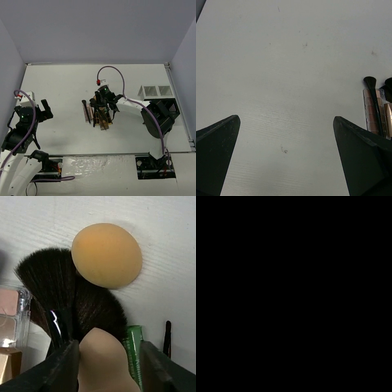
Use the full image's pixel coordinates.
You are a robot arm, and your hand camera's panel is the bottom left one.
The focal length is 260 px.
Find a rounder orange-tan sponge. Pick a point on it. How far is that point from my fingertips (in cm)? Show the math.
Where the fingertips would meet: pixel (108, 346), depth ≈ 14.9 cm
Rounder orange-tan sponge: pixel (106, 255), depth ≈ 15.6 cm
Ahead = object depth − fingertip depth = 15.6 − 14.9 = 0.7 cm
Right of the fingertips ≈ -0.1 cm
Down from the fingertips ≈ -5.3 cm
Distance = √(ahead² + right² + down²) = √(0.7² + (-0.1)² + (-5.3)²) = 5.3 cm
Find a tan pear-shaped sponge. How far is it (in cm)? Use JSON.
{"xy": [105, 380], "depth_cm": 14.9}
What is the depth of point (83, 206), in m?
0.18
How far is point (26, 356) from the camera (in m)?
0.19
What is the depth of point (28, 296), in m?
0.19
